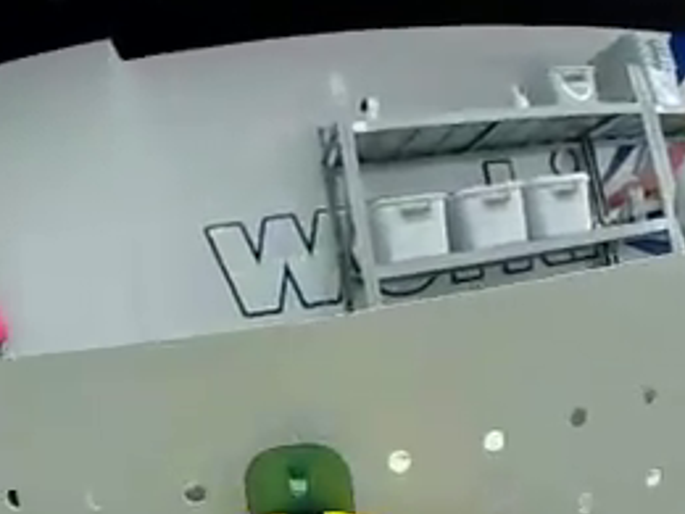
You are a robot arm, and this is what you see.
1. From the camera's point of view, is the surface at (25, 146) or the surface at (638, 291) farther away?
surface at (25, 146)
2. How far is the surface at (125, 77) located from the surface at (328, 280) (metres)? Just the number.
1.51
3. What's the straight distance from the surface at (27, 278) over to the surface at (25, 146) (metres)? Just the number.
0.67
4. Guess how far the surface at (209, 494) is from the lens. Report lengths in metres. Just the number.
0.13
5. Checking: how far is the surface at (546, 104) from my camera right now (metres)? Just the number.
2.66
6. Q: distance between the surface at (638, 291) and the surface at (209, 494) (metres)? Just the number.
0.13
